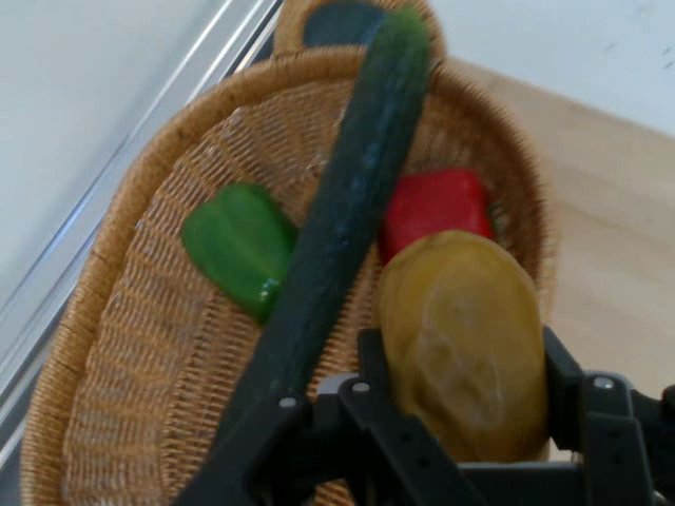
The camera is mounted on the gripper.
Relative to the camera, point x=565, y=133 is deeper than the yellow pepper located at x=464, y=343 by 0.274 m.
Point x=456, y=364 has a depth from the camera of 0.148 m.
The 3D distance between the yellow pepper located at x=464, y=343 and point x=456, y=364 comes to 0.005 m.
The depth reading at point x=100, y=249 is 0.394 m.
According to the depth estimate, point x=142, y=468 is 0.382 m from the camera.
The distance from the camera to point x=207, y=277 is 0.412 m.
